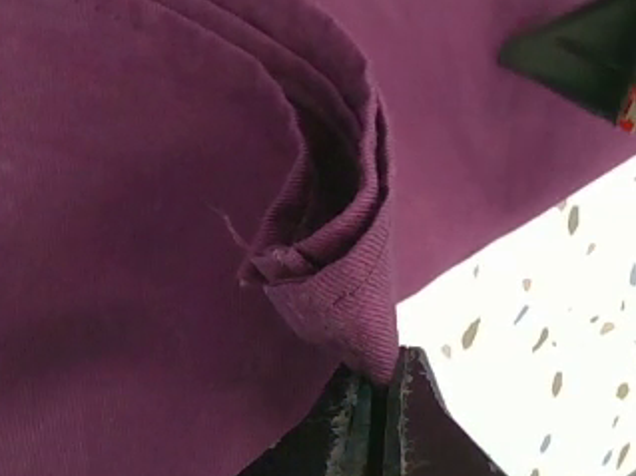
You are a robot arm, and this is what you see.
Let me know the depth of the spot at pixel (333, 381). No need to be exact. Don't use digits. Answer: One hundred twenty-two millimetres.
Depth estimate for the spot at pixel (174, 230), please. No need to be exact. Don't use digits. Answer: Two hundred eight millimetres.
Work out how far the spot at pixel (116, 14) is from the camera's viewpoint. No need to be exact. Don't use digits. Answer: One hundred ninety millimetres.
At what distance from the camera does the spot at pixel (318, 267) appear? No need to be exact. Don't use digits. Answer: One hundred thirty-four millimetres.
